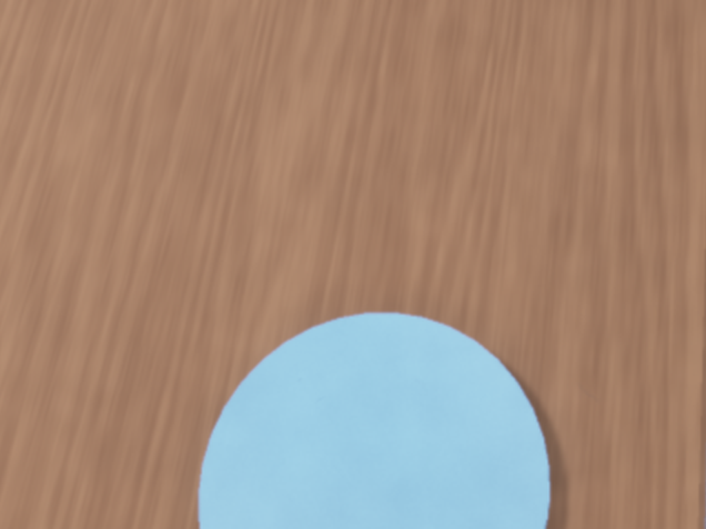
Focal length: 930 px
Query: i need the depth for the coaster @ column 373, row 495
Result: 247 millimetres
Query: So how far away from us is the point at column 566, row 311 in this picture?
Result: 257 millimetres
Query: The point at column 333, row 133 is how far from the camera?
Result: 297 millimetres
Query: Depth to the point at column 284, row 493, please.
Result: 254 millimetres
